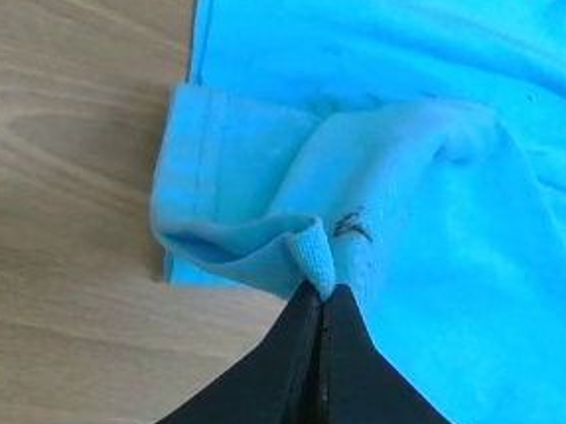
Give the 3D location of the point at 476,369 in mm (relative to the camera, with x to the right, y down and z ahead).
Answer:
(89, 73, 349)

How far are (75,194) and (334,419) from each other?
21.5 centimetres

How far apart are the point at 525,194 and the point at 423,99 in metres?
0.065

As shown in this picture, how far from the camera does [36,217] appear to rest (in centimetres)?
27.7

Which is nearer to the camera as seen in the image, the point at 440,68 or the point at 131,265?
the point at 131,265

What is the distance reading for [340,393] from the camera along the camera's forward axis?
9.1 centimetres

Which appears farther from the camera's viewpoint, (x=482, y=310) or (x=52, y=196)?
(x=482, y=310)

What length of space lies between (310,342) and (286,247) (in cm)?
4.3

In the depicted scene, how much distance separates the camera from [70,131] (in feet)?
0.920

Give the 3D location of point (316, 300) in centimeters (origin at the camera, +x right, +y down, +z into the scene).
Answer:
(0.6, 1.5, 13.5)

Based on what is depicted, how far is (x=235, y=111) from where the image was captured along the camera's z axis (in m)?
0.298

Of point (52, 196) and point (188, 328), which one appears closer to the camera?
point (52, 196)

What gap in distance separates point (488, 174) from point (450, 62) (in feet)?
0.183

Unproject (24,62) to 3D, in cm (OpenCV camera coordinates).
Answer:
(-8.8, -5.2, 27.4)

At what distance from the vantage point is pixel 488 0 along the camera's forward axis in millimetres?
350

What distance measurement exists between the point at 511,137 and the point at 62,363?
203 mm

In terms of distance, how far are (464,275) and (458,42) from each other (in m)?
0.104

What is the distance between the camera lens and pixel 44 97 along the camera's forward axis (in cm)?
27.7

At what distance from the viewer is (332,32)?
31.9cm

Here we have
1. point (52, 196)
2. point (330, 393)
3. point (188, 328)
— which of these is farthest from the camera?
point (188, 328)

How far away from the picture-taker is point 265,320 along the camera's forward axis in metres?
0.312

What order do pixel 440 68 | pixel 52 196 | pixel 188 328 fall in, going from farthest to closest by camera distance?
1. pixel 440 68
2. pixel 188 328
3. pixel 52 196

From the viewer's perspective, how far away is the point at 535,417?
36.3 centimetres
